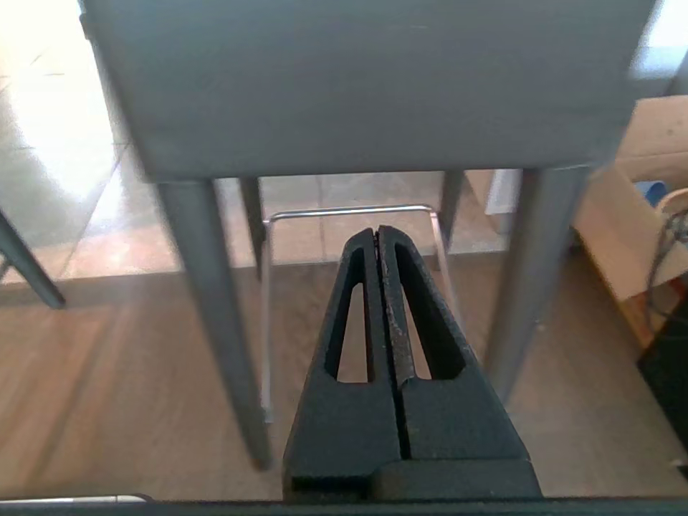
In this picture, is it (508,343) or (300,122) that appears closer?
(300,122)

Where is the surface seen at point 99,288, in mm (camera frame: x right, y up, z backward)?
(-549, -69, -1033)

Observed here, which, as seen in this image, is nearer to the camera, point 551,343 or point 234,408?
point 234,408

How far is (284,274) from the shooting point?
3.460 feet

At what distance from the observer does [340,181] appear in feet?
4.311

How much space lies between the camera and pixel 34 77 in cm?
189.6

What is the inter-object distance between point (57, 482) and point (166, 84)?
71.8cm

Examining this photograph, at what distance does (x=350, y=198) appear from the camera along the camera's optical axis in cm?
126.3

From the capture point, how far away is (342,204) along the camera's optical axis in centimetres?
123.7

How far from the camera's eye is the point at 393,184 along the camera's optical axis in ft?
4.251

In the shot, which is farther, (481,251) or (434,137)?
(481,251)

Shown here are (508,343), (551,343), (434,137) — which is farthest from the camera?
(551,343)

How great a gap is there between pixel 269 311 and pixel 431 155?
0.665 metres

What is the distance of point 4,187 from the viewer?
4.344 ft

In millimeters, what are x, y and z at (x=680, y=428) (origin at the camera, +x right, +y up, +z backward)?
(554, -282, -752)

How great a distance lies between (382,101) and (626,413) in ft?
2.477

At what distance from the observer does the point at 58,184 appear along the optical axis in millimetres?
1332

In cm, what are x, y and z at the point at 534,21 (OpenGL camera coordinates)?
(12.4, 15.3, -29.8)

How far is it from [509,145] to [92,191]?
49.74 inches

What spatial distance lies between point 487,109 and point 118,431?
78.6 centimetres

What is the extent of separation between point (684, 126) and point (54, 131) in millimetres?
1788

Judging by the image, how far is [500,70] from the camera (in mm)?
320

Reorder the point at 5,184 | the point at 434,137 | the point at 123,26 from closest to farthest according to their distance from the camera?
1. the point at 123,26
2. the point at 434,137
3. the point at 5,184
